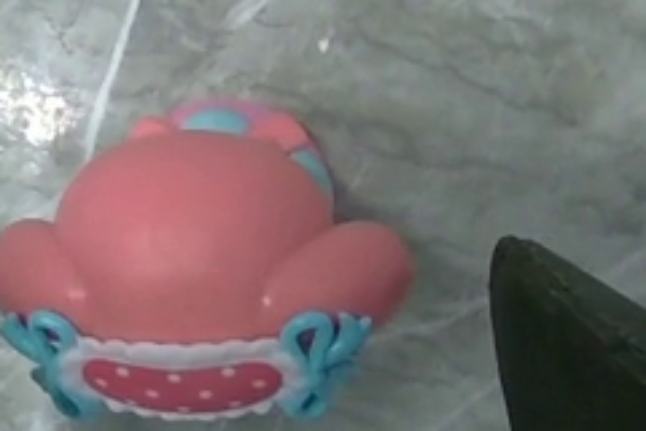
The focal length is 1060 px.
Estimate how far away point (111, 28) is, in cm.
18.1
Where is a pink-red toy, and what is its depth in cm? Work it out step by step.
Pixel: (195, 286)
Opposite edges: (59, 405), (332, 185)
Size in the image = sqrt((332 - 59)^2 + (405 - 185)^2) = 351 px
True size ≈ 4.8 cm
Distance = focal length * true size / size in the image = 1060 * 4.8 / 351 = 14.5 cm
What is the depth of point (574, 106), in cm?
17.6
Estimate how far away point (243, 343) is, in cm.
13.1
